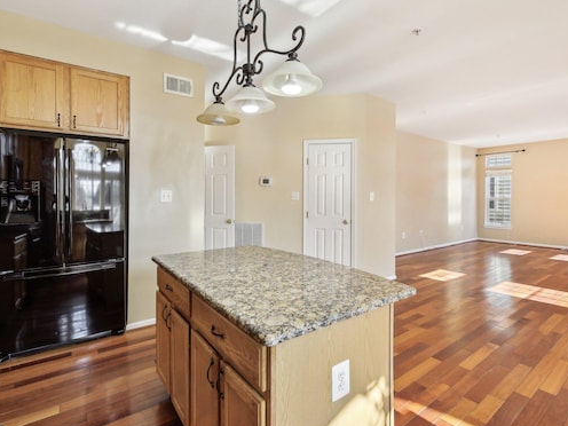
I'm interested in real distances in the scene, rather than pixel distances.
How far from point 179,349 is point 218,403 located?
487mm

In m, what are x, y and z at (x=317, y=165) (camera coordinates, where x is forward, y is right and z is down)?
(4.28, 0.47, -0.65)

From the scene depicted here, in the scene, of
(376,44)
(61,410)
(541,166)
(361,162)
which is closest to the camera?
(61,410)

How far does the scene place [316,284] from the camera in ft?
4.36

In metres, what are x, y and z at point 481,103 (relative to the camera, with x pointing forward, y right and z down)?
(4.61, 2.96, -1.64)

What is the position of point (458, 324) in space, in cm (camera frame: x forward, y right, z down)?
(304, 170, 108)

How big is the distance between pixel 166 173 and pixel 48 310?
149 cm

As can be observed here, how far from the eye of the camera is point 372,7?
229 centimetres

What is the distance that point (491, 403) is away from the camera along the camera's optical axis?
1.89m

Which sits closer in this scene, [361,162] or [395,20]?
[395,20]

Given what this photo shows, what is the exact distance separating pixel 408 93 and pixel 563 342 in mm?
3202

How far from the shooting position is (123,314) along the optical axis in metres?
2.89

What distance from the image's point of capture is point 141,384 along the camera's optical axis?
2.14 meters

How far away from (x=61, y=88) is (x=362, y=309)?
9.61 ft

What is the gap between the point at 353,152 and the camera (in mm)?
4159

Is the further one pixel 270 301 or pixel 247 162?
pixel 247 162

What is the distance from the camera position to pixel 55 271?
8.38 feet

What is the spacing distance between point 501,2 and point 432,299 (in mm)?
3016

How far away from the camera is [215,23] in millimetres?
2581

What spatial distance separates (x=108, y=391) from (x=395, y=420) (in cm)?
178

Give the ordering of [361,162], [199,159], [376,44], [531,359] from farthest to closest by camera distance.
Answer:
1. [361,162]
2. [199,159]
3. [376,44]
4. [531,359]

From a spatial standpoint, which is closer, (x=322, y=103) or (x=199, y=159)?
(x=199, y=159)

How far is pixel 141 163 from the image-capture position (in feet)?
9.85
